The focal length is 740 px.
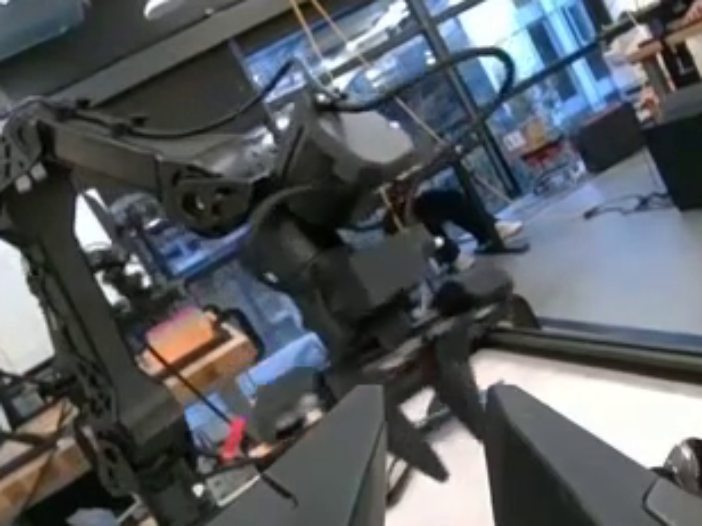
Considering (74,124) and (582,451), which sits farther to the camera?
(74,124)

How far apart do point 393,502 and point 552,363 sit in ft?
0.67

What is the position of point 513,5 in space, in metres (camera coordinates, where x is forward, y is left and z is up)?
(4.922, -1.078, 1.692)

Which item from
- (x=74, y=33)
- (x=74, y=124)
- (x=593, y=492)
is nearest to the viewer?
(x=593, y=492)

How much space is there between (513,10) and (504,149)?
0.91 meters

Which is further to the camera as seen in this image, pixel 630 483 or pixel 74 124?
pixel 74 124

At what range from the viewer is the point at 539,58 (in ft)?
16.29

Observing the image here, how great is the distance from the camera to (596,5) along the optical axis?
194.52 inches

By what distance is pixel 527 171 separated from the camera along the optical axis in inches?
196.30

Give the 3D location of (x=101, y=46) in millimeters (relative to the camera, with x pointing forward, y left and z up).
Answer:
(4352, 1417, 1229)

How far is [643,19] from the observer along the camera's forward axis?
378.6 centimetres

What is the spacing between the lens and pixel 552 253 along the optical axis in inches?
172.63

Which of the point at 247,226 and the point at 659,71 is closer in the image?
the point at 247,226

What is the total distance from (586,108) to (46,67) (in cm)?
338.4

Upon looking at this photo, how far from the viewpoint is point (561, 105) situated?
5005 mm

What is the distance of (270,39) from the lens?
460.1cm

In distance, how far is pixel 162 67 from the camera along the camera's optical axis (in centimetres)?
443.4

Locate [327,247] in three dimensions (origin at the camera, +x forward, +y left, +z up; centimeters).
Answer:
(46.3, 1.4, 0.9)

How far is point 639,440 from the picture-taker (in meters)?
0.48

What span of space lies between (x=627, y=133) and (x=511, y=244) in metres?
1.14

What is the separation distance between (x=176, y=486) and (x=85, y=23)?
4160 mm

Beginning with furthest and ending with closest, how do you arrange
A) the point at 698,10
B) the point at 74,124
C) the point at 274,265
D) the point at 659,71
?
the point at 659,71, the point at 698,10, the point at 74,124, the point at 274,265

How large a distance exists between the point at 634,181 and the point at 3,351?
12.345 feet
